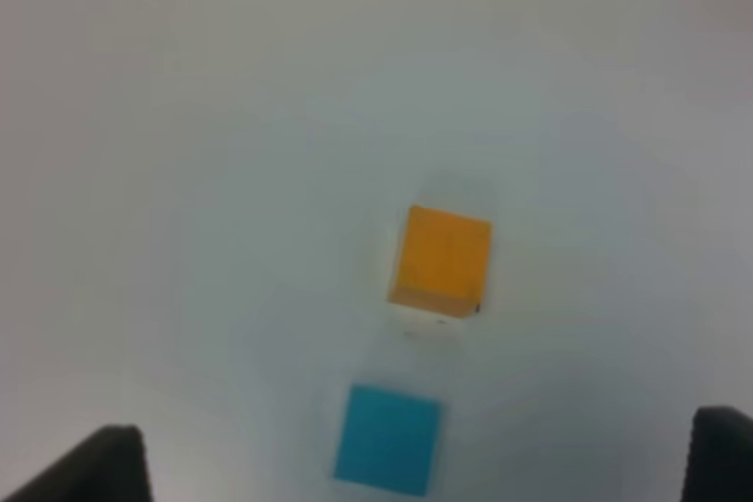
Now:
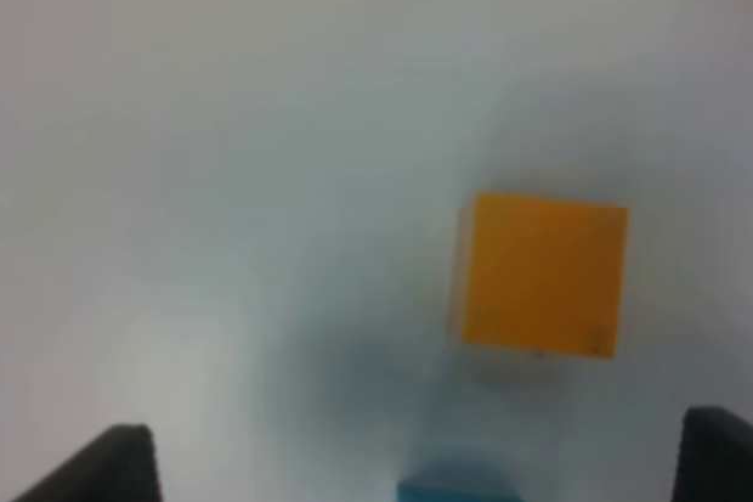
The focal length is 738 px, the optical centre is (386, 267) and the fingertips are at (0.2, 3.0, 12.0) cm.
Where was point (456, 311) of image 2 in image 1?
[393, 279]
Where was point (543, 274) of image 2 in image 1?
[444, 252]
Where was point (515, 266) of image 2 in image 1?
[429, 245]
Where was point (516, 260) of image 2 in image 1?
[430, 242]
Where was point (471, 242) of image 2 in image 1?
[406, 230]
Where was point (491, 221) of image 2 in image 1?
[418, 220]
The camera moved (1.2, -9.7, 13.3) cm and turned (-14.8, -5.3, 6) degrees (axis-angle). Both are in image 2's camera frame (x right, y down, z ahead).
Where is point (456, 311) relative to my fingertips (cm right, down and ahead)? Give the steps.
Same point in image 1: (393, 279)
Lens distortion: small
With the camera's turn undone = (393, 279) rotated by (14.8, 5.3, -6) degrees = (454, 80)
Disparity in y = 80 - 311 = -231 px
Pixels from centre = 80 - 267 = -187 px
Depth = (focal length * move down - pixels from centre * move ahead) / disparity = (738 * (-9.7) - (-187) * 13.3) / (-231) = (-7158.6 - (-2487.1)) / (-231) = -4671.5 / (-231) = 20.2 cm
Right of the camera = (x - centre x) * depth / focal length = (456 - 386) * 20.2 / 738 = 1.9 cm
Down from the camera = (y - centre y) * depth / focal length = (311 - 267) * 20.2 / 738 = 1.2 cm
From the fingertips = (right, down, depth) - fingertips = (1.9, 1.2, 20.2) - (0.2, 3.0, 12.0) = (1.7, -1.8, 8.2) cm
If I closed now, would that point be between the fingertips? no
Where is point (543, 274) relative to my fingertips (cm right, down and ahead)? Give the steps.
Same point in image 1: (444, 252)
Lens distortion: small
With the camera's turn undone = (444, 252) rotated by (14.8, 5.3, -6) degrees = (505, 45)
Disparity in y = 45 - 274 = -229 px
Pixels from centre = 45 - 267 = -222 px
Depth = (focal length * move down - pixels from centre * move ahead) / disparity = (738 * (-9.7) - (-222) * 13.3) / (-229) = (-7158.6 - (-2952.6)) / (-229) = -4206 / (-229) = 18.4 cm
Right of the camera = (x - centre x) * depth / focal length = (543 - 386) * 18.4 / 738 = 3.9 cm
Down from the camera = (y - centre y) * depth / focal length = (274 - 267) * 18.4 / 738 = 0.2 cm
From the fingertips = (right, down, depth) - fingertips = (3.9, 0.2, 18.4) - (0.2, 3.0, 12.0) = (3.7, -2.8, 6.4) cm
If I closed now, would that point be between the fingertips? no
